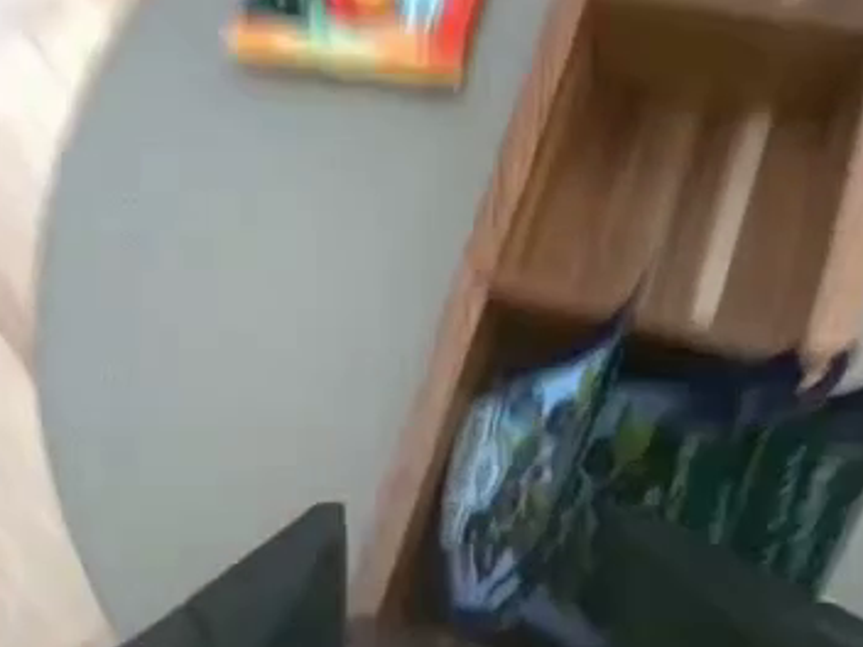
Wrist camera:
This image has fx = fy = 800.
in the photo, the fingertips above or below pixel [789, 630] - above
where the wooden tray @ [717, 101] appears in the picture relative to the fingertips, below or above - above
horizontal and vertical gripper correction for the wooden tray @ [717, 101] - right by 7.3 centimeters and up by 5.6 centimeters
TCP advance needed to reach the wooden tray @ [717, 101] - 13.2 centimeters
